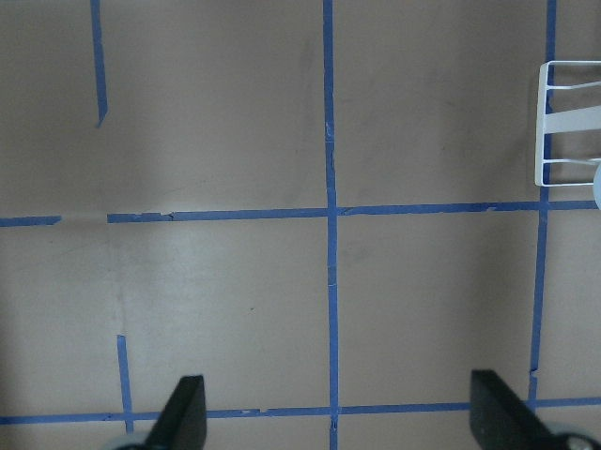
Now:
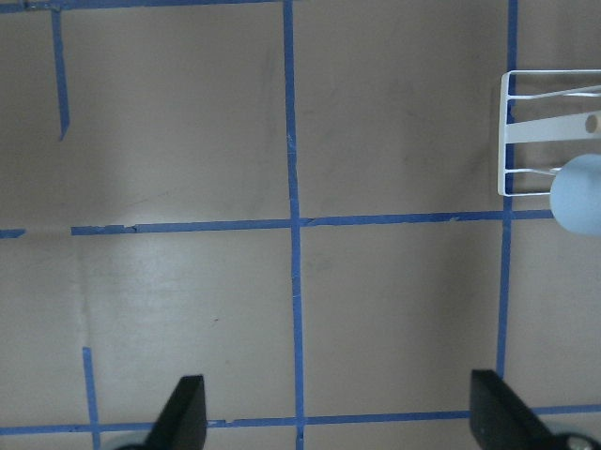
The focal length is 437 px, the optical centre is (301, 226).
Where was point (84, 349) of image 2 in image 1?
[119, 337]
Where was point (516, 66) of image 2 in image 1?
[555, 56]
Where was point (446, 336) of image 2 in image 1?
[480, 326]
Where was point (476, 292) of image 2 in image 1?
[511, 283]
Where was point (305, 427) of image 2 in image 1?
[339, 416]
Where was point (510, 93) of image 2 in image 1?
[549, 83]
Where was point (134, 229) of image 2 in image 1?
[171, 216]
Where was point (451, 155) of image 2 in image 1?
[489, 144]
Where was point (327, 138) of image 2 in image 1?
[365, 127]
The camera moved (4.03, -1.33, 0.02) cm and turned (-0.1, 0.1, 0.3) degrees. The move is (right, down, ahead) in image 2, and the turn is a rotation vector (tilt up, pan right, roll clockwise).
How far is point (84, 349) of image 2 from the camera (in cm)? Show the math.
In image 1: (119, 337)
Lens distortion: small
With the camera's turn undone = (119, 337) rotated by (0.1, -0.1, -0.3) degrees = (119, 337)
Parallax in x = 119 - 84 = 35 px
Pixels from centre = 119 - 301 = -182 px
Depth = (focal length * move right - pixels from centre * move ahead) / parallax = (437 * 4.03 - (-182) * 0.02) / 35 = (1761.11 - (-3.64)) / 35 = 1764.75 / 35 = 50.4 cm
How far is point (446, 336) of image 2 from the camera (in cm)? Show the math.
In image 1: (480, 326)
Lens distortion: small
With the camera's turn undone = (480, 326) rotated by (0.1, -0.1, -0.3) degrees = (480, 324)
Parallax in x = 480 - 446 = 34 px
Pixels from centre = 480 - 301 = 179 px
Depth = (focal length * move right - pixels from centre * move ahead) / parallax = (437 * 4.03 - 179 * 0.02) / 34 = (1761.11 - 3.58) / 34 = 1757.53 / 34 = 51.7 cm
